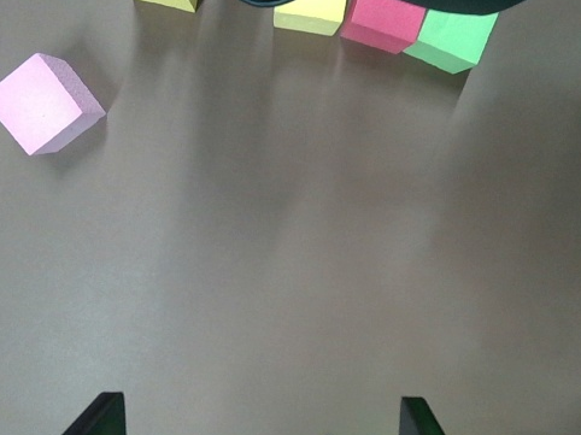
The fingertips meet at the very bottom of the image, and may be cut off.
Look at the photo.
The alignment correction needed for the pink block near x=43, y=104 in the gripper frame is 204 mm to the left and 162 mm up.
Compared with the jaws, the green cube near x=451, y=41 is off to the right.
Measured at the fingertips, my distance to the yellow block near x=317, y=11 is 345 mm.
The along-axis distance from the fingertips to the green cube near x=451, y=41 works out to 263 mm.
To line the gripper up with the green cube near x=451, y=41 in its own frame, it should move 148 mm to the right and 218 mm up.
